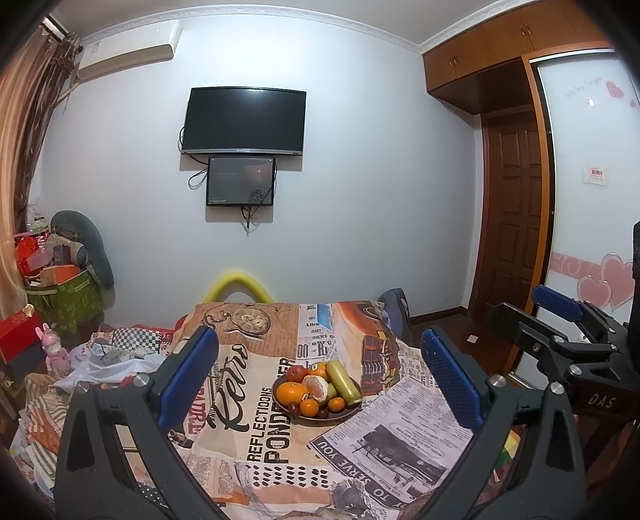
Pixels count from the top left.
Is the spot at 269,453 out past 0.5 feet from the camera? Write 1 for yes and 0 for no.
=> 1
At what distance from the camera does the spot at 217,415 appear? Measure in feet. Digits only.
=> 1.2
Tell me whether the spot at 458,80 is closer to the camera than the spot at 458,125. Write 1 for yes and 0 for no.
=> 1
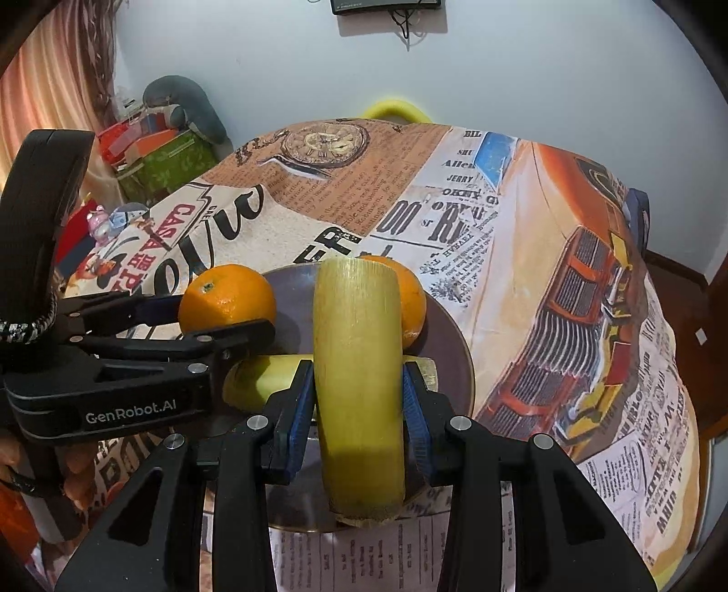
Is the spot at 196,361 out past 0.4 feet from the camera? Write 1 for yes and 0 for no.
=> 0
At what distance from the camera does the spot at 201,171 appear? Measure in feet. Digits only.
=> 4.0
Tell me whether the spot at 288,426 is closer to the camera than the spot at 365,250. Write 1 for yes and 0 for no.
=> 1
